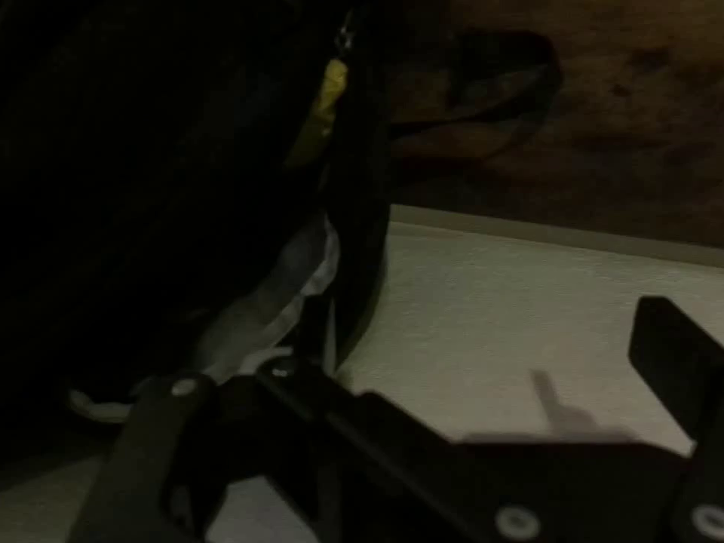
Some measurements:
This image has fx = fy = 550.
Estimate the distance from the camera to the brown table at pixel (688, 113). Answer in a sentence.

The depth is 33.1 cm.

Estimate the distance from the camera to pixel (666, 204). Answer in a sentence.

The depth is 35.7 cm.

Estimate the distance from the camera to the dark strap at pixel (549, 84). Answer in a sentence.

The depth is 35.9 cm.

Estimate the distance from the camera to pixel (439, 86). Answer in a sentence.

The depth is 39.1 cm.

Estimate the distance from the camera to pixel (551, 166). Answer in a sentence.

The depth is 37.9 cm.

